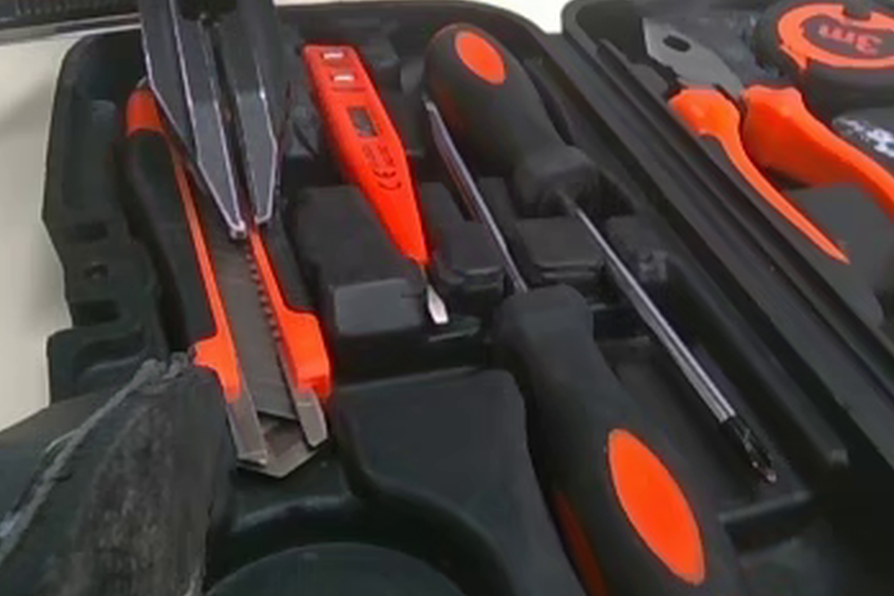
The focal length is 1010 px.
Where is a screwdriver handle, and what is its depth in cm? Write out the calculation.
Pixel: (479, 80)
Opposite edges: (466, 149), (539, 96)
Apparent span = √((539 − 466)² + (149 − 96)²) = 90 px
True span ≈ 2.7 cm
Distance = focal length × true span ÷ apparent span = 1010 × 2.7 ÷ 90 = 30.3 cm
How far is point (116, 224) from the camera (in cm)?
22.5
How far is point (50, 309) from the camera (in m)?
0.250
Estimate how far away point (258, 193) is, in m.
0.245
